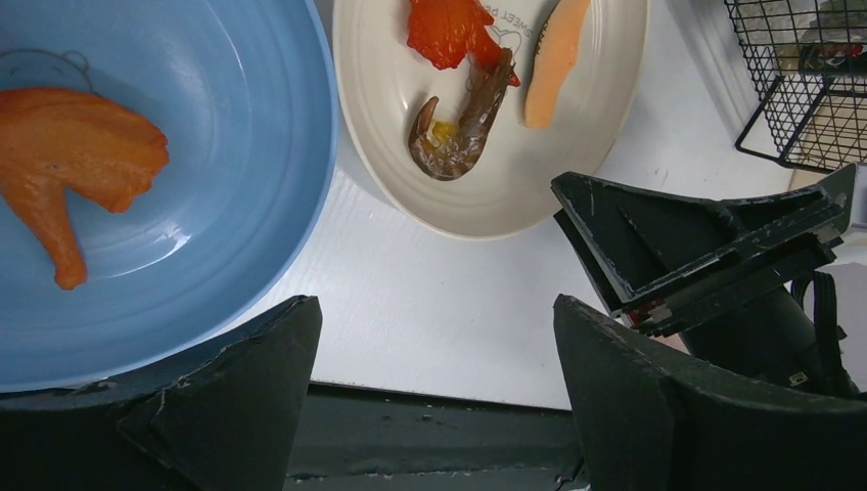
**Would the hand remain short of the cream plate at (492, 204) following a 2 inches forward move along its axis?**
yes

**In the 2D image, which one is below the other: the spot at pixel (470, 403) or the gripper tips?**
the spot at pixel (470, 403)

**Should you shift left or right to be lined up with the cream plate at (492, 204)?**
right

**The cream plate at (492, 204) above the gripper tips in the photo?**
yes

